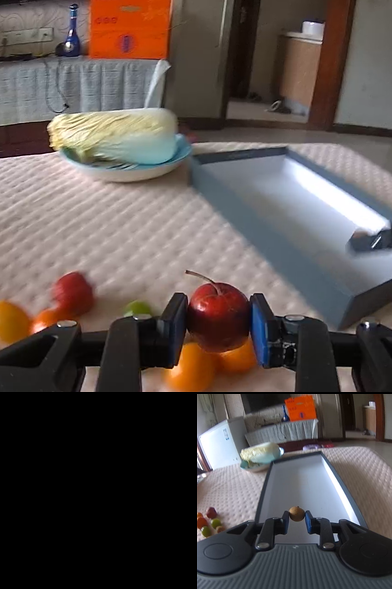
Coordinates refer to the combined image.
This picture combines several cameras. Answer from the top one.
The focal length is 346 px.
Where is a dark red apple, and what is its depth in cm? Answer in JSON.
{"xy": [218, 322], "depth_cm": 13.8}
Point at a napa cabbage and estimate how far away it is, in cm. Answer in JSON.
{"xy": [116, 142], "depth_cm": 46.6}
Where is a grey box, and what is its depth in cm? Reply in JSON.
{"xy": [266, 227], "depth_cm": 33.2}
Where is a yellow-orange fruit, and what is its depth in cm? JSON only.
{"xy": [9, 322], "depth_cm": 20.5}
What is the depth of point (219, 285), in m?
0.149
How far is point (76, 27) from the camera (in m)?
1.616
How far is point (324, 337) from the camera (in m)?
0.091
